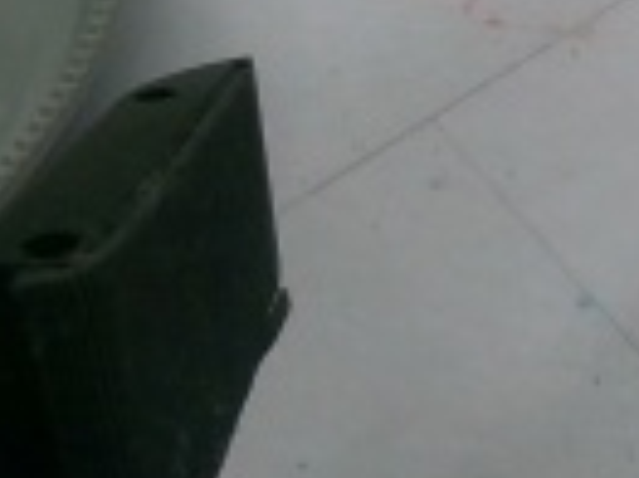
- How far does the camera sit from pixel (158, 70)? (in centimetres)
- approx. 19.6 cm
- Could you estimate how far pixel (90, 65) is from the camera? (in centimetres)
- approx. 15.6 cm
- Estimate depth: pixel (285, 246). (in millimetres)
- approx. 175 mm
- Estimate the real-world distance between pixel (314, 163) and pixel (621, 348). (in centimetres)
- approx. 6.0 cm
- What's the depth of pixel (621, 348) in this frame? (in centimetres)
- approx. 15.6 cm
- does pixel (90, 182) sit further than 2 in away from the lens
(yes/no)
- yes
